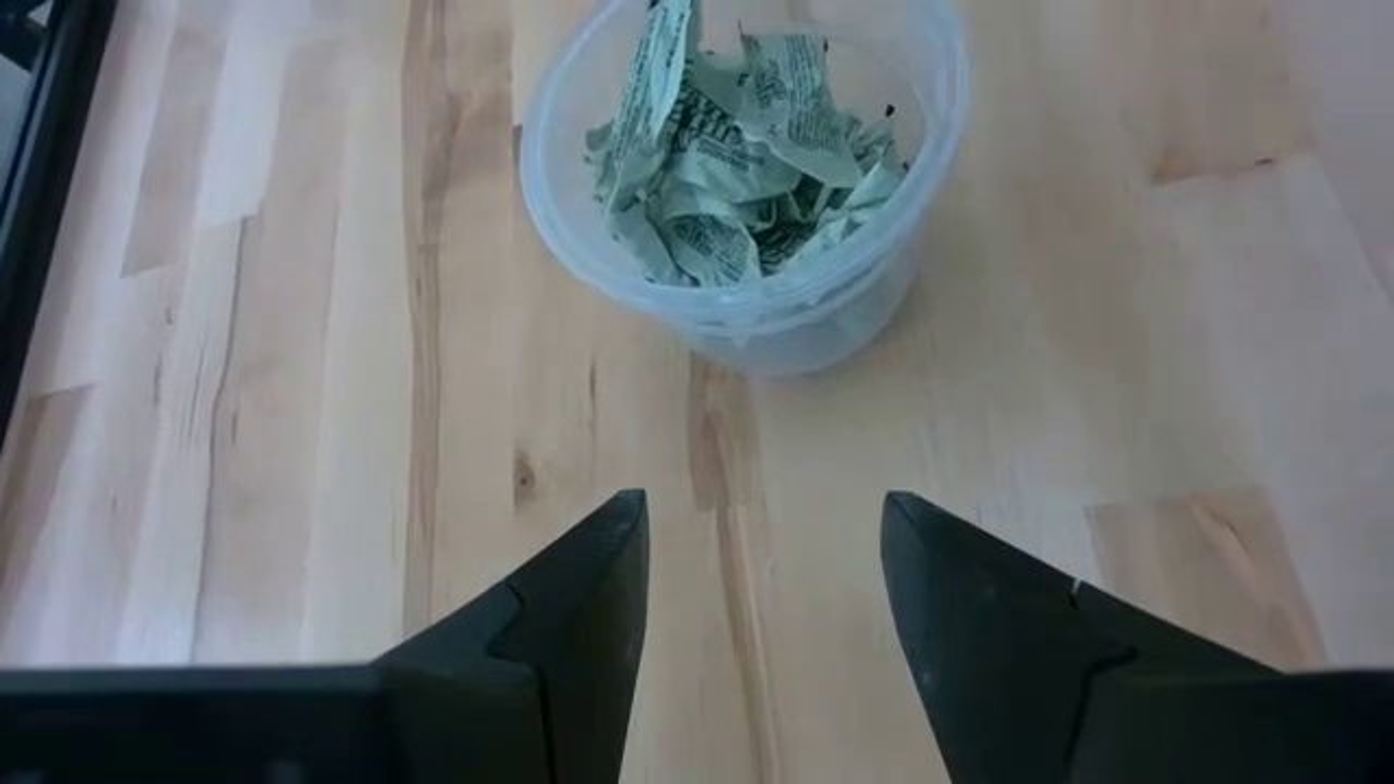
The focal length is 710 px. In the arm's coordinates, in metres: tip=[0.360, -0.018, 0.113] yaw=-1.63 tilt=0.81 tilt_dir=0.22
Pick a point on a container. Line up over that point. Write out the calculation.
Container: pixel (780, 325)
Spot straight below the gripper: (841, 610)
Offset right in the picture ≈ -0.002 m
Offset up in the picture ≈ 0.056 m
Picture right, in the arm's axes = (cos(yaw), sin(yaw)) = (cos(-1.63), sin(-1.63)) = (-0.059, -0.998)
Picture up, in the arm's axes = (-sin(yaw), cos(yaw)) = (0.998, -0.059)
Move = offset right · picture right + offset up · picture up = -0.002 · (-0.059, -0.998) + 0.056 · (0.998, -0.059) = (0.056, -0.001) m
New position = tip + move = (0.360, -0.018) + (0.056, -0.001) = (0.416, -0.019) m
Length of the move = √(0.056² + (-0.001)²) = 0.056 m
Lined up before moving (within 0.02 m)? 0.056 ≥ 0.02, so no
